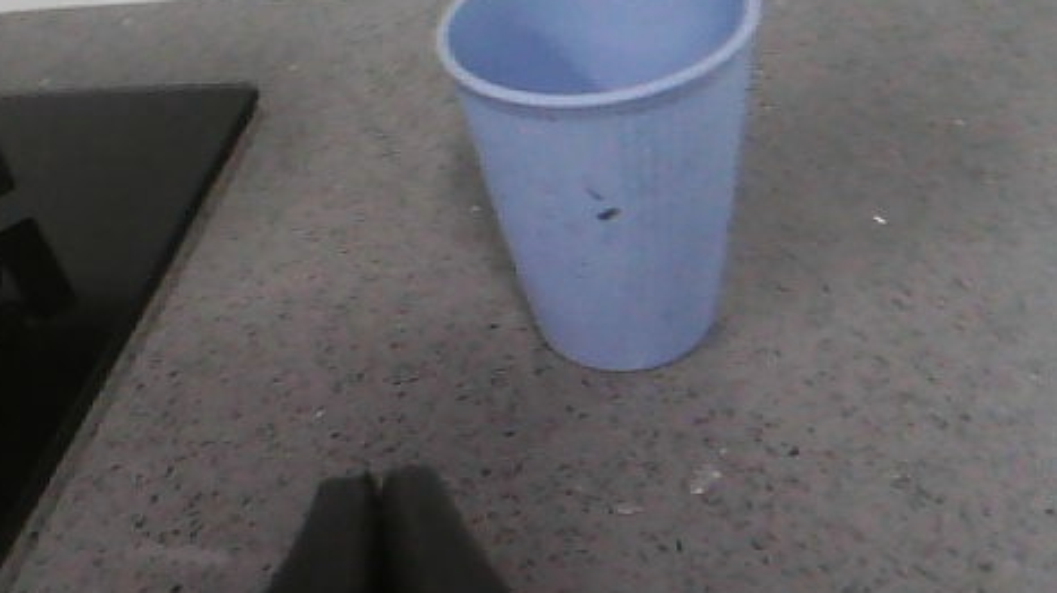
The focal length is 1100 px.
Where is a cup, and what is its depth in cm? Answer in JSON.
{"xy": [596, 62], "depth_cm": 32.5}
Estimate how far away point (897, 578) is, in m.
0.272
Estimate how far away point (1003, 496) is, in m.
0.283
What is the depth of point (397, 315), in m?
0.380
